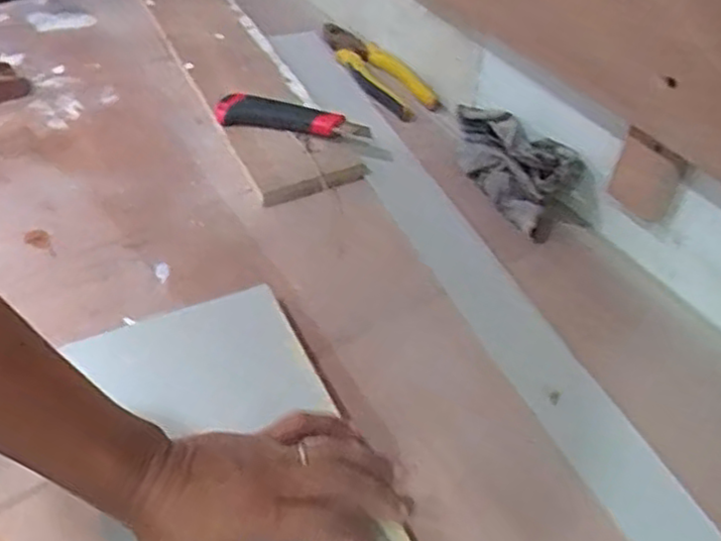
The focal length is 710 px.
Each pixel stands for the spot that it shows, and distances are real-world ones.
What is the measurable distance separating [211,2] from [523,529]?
77.4 centimetres

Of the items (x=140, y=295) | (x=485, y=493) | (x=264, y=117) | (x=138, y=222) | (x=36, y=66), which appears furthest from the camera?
(x=36, y=66)

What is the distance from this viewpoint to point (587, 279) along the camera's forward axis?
644mm

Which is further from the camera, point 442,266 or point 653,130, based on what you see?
point 442,266

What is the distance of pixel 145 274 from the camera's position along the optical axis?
63.6 centimetres

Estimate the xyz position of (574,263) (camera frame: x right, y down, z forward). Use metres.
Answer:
(0.196, -0.006, 0.655)

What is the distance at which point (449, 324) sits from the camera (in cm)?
61.4

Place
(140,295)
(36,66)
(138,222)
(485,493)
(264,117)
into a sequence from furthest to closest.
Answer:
(36,66), (264,117), (138,222), (140,295), (485,493)

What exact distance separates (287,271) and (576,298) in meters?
0.259

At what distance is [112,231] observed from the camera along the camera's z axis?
26.64 inches

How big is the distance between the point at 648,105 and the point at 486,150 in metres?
0.204

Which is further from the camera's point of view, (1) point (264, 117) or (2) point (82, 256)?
(1) point (264, 117)

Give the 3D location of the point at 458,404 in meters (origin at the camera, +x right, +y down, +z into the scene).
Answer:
(0.075, 0.103, 0.548)

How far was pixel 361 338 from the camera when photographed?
1.967 ft

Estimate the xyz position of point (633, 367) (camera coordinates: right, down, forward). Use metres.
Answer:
(0.224, 0.080, 0.586)

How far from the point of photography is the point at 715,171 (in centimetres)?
52.2

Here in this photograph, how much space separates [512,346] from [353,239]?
18.5 centimetres

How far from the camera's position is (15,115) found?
31.14 inches

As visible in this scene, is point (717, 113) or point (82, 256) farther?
point (82, 256)

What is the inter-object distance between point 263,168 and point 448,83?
0.843 feet

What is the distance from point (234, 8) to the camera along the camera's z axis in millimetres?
944

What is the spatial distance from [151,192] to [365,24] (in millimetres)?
381

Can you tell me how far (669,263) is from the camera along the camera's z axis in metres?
0.624
